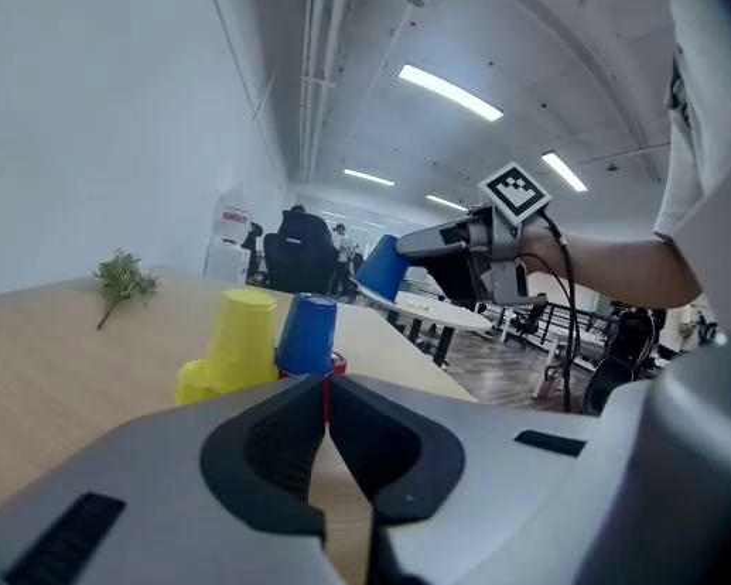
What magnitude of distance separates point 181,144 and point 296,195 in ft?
14.53

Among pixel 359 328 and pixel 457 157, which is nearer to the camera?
pixel 359 328

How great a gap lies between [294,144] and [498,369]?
213.49 inches

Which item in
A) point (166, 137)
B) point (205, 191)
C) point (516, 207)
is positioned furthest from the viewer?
point (205, 191)

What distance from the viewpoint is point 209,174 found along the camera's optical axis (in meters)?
1.05

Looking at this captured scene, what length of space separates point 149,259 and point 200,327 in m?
0.77

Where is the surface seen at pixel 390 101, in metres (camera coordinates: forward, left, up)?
(2.768, -0.549, 3.153)

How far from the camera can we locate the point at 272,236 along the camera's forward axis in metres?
1.19

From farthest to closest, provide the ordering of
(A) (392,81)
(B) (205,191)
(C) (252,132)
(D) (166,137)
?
(A) (392,81)
(C) (252,132)
(B) (205,191)
(D) (166,137)

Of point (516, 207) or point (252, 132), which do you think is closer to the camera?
point (516, 207)

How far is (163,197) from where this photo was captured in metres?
0.68

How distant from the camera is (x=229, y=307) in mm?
139

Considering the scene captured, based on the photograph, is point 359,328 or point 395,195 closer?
point 359,328

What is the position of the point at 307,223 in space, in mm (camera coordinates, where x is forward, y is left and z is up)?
(1135, 325, 391)

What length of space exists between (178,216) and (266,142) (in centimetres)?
190.8

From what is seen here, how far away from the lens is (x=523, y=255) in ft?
0.70

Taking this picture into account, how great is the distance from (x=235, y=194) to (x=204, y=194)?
303 millimetres

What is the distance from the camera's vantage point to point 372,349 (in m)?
0.53

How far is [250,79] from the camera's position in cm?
105.6

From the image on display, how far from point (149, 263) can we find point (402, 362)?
1156 millimetres

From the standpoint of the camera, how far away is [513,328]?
183.26 inches

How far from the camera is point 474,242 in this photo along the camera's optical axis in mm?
231

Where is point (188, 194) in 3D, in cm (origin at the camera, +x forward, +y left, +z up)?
(88.7, 100.6, 55.7)
